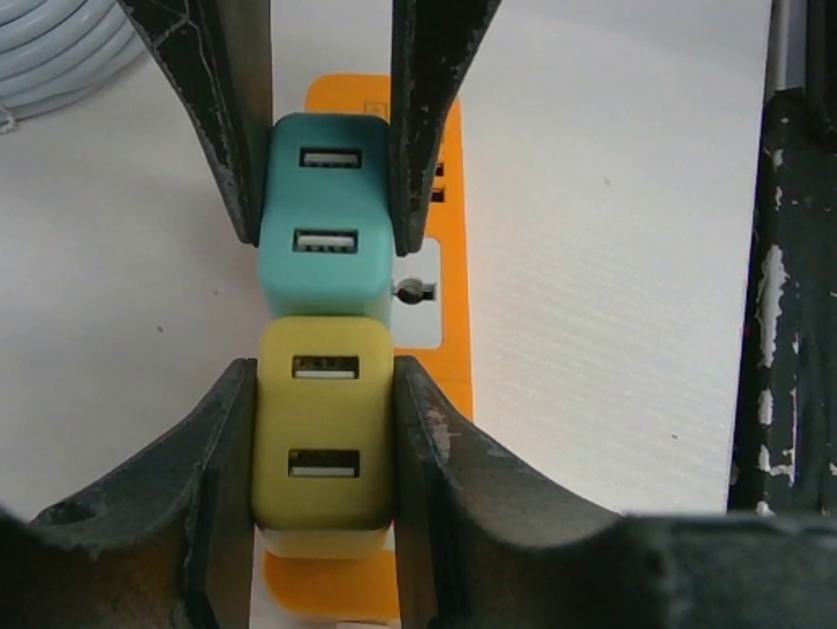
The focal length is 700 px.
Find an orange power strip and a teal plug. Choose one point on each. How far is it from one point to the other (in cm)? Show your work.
Orange power strip: pixel (322, 589), depth ≈ 14.8 cm
Teal plug: pixel (327, 245), depth ≈ 13.1 cm
Gap across the image ≈ 7.2 cm
Depth gap = 14.8 − 13.1 = 1.7 cm
Distance = √(gap across the image² + depth gap²) = √(7.2² + 1.7²) = 7.4 cm
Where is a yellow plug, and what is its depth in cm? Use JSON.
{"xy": [322, 415], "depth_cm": 12.4}
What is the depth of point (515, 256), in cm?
23.2
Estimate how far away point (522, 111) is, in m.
0.26
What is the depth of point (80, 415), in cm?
19.9
